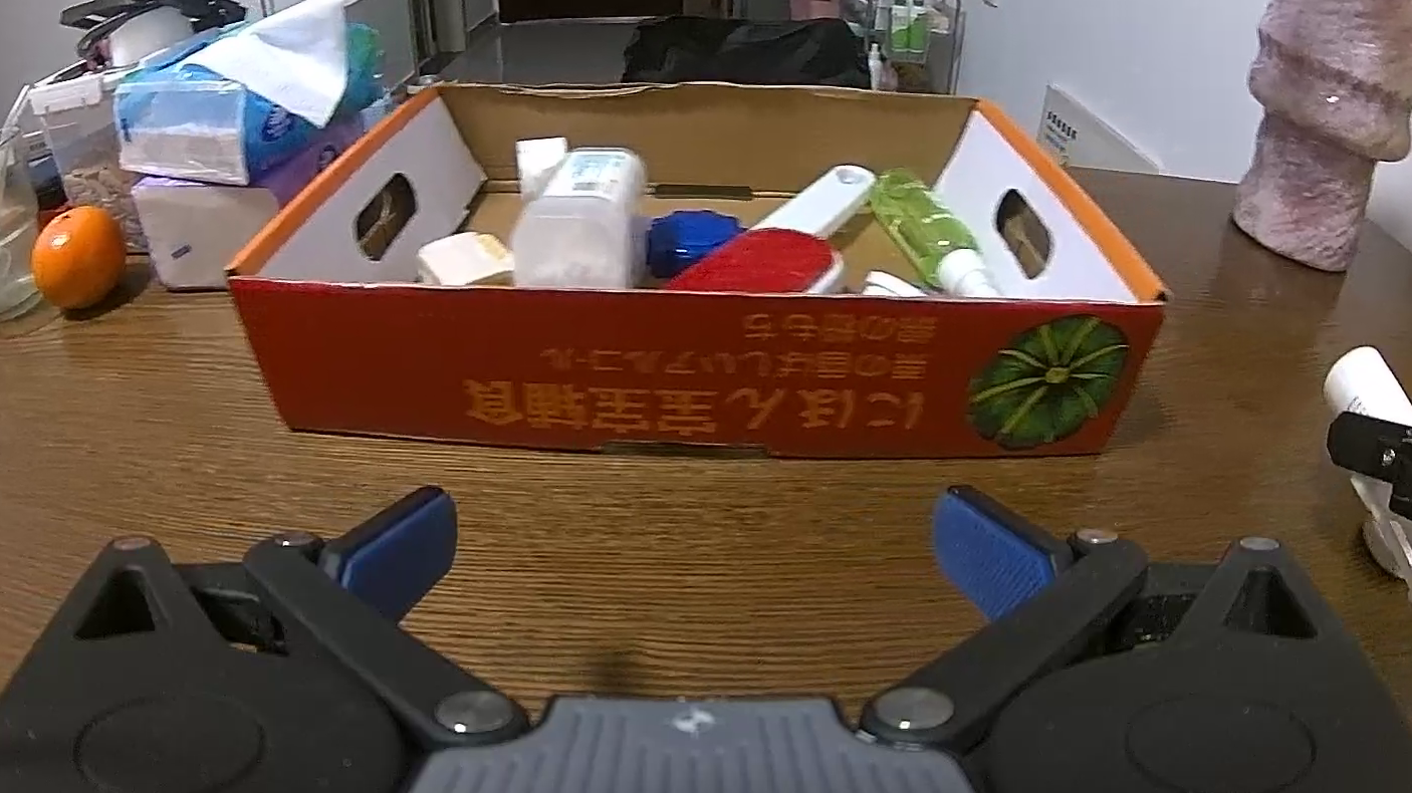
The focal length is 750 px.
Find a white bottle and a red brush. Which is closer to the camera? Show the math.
White bottle: pixel (580, 234), depth ≈ 28.6 cm
Red brush: pixel (764, 261), depth ≈ 32.1 cm
Compare the depths: 28.6 < 32.1
Closer: white bottle
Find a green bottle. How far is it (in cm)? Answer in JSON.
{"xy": [921, 225], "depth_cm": 36.6}
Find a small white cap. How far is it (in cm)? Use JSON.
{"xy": [960, 275], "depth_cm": 33.5}
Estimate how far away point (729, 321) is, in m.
0.230
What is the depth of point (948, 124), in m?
0.425
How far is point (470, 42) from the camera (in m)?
3.977
